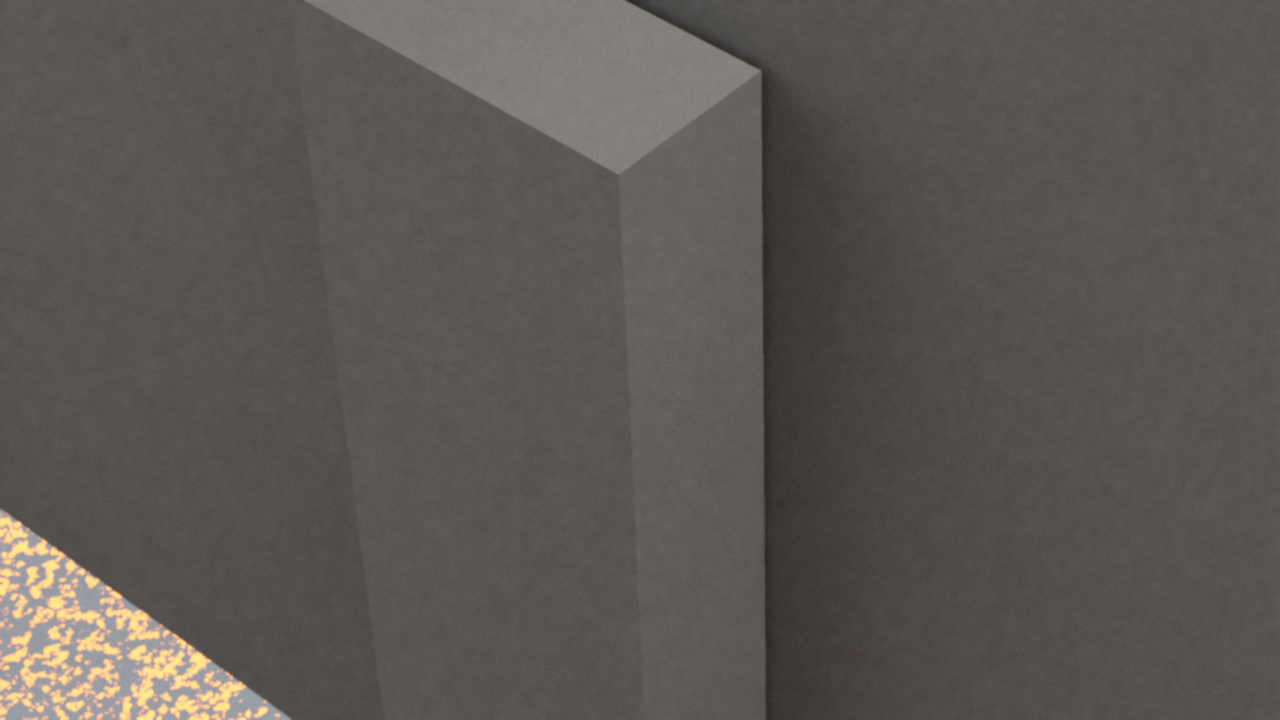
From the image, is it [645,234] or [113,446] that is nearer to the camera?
[645,234]

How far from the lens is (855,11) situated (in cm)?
35.8

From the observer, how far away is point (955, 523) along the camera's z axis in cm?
39.8

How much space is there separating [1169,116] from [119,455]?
276 millimetres

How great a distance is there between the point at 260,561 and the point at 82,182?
75mm

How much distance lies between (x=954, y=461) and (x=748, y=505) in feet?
0.126

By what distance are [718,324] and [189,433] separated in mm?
169

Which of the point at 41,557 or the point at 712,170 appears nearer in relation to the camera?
the point at 712,170

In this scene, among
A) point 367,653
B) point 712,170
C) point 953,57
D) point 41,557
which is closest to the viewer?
point 953,57

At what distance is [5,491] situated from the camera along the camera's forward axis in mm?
607

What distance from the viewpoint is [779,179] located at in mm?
384

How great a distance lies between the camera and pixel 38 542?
0.710 meters

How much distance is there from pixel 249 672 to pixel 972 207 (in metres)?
0.249

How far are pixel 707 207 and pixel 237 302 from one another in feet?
0.464

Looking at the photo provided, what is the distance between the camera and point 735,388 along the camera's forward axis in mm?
402

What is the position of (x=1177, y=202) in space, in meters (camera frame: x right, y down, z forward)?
(0.058, -0.017, 0.338)

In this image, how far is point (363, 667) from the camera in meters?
0.539

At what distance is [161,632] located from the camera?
68.9 centimetres

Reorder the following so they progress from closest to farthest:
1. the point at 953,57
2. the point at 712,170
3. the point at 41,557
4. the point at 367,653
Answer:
the point at 953,57, the point at 712,170, the point at 367,653, the point at 41,557

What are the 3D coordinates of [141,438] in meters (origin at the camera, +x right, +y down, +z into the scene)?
(-0.087, 0.014, 0.551)

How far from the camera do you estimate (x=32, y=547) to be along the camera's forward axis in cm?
70.9

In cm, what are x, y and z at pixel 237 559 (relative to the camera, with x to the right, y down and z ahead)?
(-7.0, 3.5, 55.1)

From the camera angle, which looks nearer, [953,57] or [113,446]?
[953,57]
